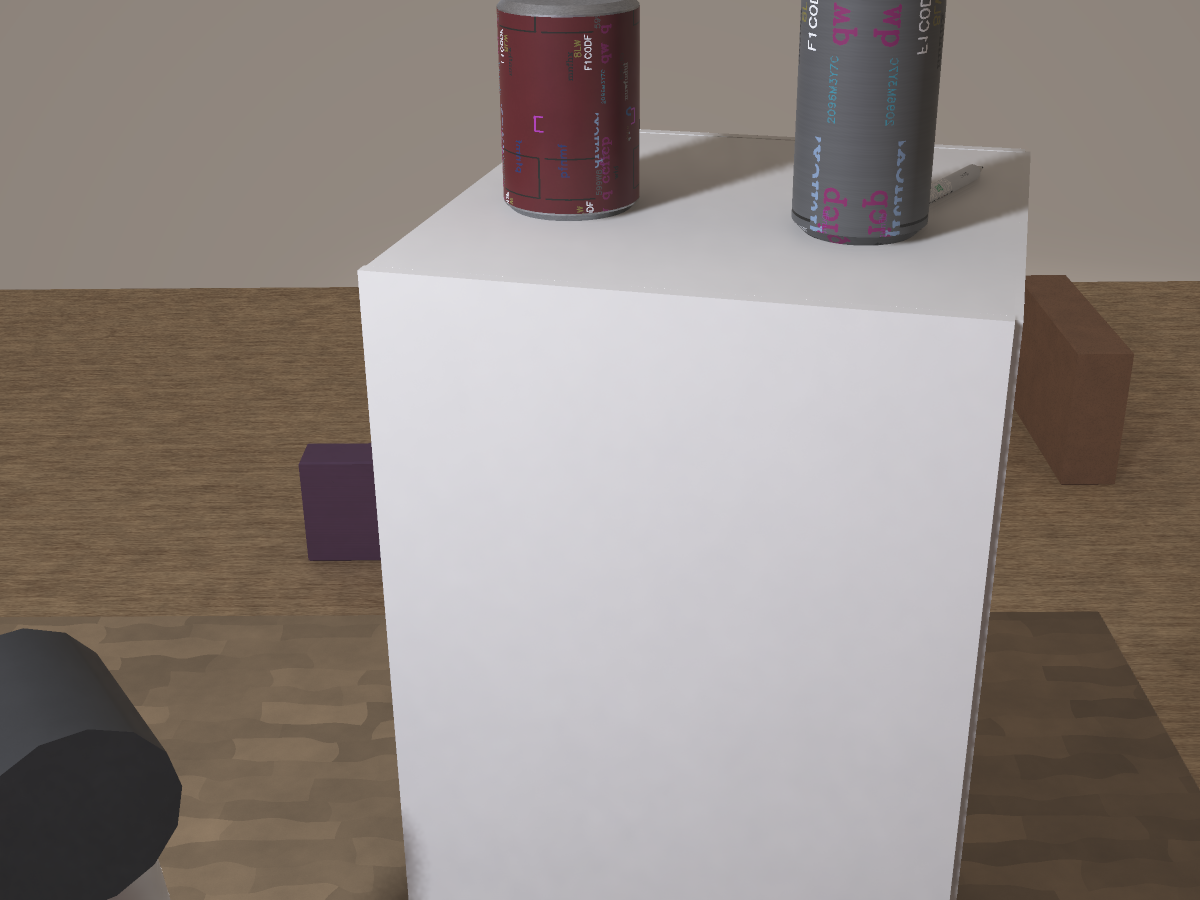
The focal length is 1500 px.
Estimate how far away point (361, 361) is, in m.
4.41
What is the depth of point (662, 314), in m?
0.69
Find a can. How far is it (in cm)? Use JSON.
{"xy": [570, 107], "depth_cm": 76.1}
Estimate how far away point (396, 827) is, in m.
1.19
